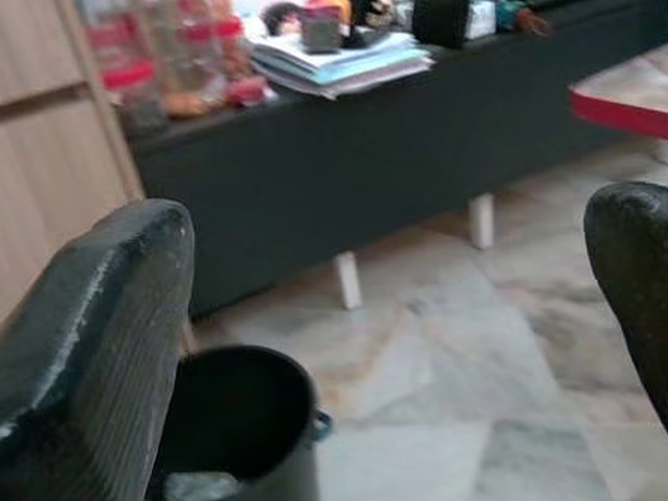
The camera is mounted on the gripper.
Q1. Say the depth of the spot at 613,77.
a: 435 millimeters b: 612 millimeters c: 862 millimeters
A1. a

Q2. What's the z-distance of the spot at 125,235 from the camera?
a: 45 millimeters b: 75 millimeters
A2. b

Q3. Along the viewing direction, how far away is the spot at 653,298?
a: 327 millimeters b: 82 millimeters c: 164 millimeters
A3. b

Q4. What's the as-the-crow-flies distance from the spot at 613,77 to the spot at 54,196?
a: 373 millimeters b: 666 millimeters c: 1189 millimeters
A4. b

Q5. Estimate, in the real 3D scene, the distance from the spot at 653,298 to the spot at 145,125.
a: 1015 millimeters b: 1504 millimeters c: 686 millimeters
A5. a

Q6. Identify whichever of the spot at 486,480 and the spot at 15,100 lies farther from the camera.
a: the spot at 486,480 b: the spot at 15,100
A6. a

